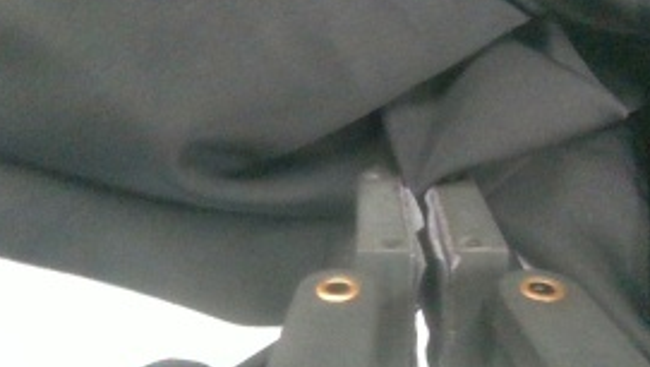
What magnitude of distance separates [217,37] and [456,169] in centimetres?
5.6

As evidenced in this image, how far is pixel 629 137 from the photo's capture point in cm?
14.4

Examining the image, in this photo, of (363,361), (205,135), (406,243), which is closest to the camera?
(363,361)

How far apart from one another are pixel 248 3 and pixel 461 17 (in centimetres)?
4.5

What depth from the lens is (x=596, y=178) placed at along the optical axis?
13.9 cm

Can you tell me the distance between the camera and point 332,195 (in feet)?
0.395

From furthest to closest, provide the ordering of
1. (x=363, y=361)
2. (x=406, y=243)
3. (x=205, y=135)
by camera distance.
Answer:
(x=205, y=135) → (x=406, y=243) → (x=363, y=361)

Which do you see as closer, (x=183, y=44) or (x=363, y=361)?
(x=363, y=361)

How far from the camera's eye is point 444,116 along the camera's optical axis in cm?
11.1

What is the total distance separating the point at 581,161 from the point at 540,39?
39 mm

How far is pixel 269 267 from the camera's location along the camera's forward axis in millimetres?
122

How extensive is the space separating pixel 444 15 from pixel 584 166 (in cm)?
6.4

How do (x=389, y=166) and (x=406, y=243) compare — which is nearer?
(x=406, y=243)

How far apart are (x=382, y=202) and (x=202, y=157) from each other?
0.132ft

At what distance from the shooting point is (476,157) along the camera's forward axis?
0.105 m

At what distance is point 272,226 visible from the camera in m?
0.126

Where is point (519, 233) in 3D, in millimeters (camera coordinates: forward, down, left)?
(129, 13, -49)

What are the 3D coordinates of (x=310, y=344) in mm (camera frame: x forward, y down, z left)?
(62, 19, 2)

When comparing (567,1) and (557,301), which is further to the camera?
(567,1)

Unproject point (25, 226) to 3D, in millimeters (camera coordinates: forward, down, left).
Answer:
(117, 9, 65)

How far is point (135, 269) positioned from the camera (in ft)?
0.382

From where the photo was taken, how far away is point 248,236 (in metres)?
0.124

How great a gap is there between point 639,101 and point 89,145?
0.141 meters
